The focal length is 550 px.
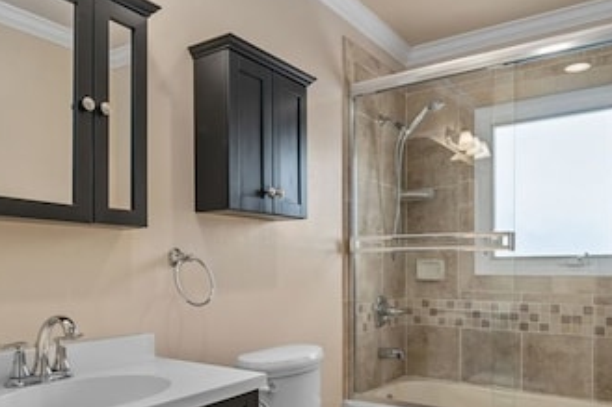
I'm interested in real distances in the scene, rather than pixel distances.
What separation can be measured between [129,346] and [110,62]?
795 millimetres

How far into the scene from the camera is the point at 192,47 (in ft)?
6.25

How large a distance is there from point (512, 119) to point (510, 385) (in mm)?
1320

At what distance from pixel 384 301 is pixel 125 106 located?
71.3 inches

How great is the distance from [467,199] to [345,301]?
0.82 meters

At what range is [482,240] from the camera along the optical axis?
282 cm

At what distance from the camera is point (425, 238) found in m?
2.93

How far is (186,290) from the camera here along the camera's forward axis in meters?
1.80

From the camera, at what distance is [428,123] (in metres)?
2.95

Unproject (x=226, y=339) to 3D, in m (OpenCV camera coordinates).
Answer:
(-0.29, 0.50, 1.92)

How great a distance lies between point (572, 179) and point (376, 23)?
1.29 m

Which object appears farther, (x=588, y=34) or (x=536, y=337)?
(x=536, y=337)

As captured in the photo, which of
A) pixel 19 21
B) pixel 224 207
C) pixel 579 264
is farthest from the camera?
pixel 579 264

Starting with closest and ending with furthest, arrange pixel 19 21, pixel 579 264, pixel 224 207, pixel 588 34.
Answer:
pixel 19 21 < pixel 224 207 < pixel 588 34 < pixel 579 264

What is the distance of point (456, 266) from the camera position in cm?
292

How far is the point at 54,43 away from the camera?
1.42 meters

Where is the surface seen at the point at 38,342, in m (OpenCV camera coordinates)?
(-0.65, 0.34, 1.27)

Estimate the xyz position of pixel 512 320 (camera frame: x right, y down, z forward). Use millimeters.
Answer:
(1081, 626, 2850)

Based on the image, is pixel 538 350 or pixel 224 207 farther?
pixel 538 350

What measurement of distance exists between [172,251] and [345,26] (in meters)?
1.64

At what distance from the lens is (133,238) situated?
163cm

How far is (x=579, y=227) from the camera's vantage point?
2.76 meters

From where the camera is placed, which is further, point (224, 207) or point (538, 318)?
point (538, 318)
